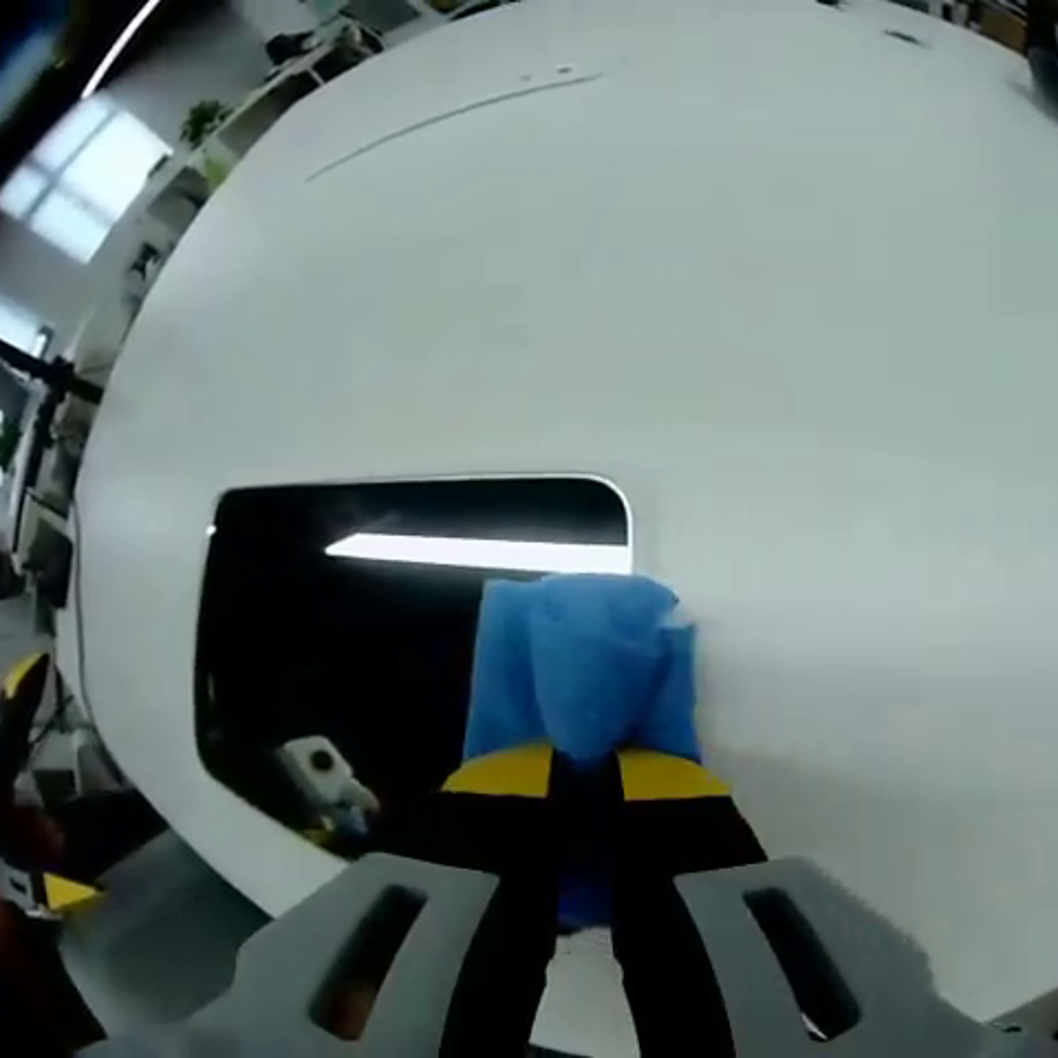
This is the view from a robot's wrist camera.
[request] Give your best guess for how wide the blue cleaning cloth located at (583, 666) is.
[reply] 5.5 cm.
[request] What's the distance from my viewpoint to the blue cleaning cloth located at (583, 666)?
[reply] 10.2 cm.
